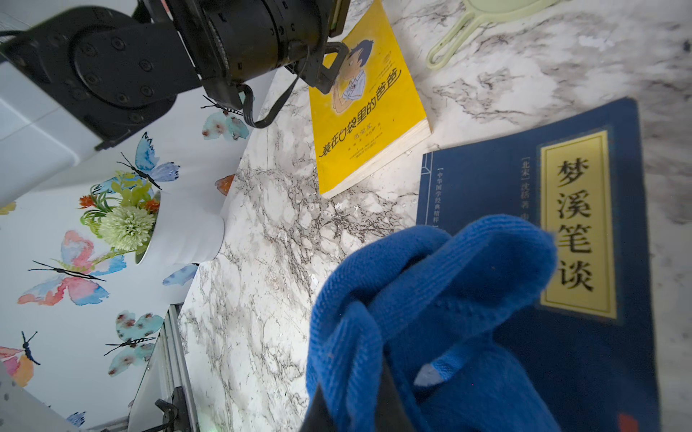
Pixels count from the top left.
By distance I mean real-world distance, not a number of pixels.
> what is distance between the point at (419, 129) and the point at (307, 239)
Roughly 184 millimetres.
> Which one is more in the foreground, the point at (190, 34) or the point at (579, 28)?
The point at (190, 34).
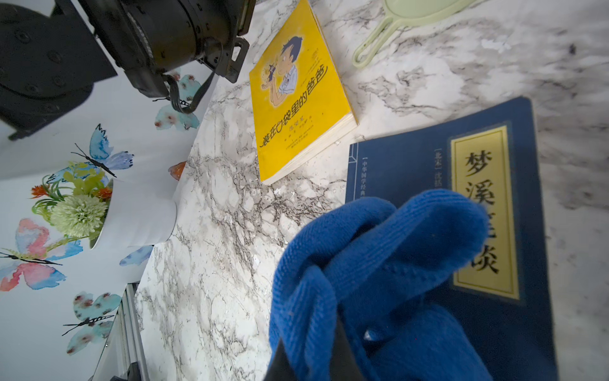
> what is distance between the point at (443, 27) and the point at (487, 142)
Roughly 122 millimetres.
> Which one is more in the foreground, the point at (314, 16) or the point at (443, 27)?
The point at (443, 27).
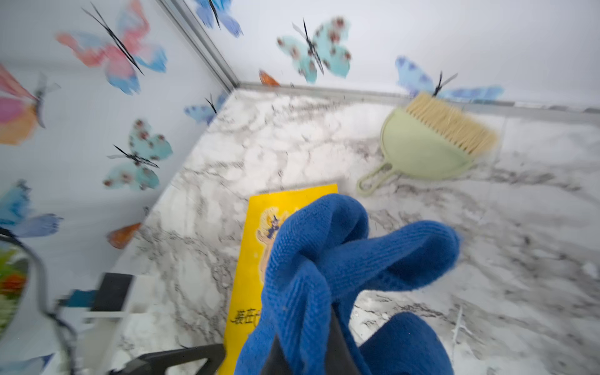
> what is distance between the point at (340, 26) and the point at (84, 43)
Roughly 424 millimetres.
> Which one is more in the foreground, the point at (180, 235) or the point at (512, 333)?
The point at (512, 333).
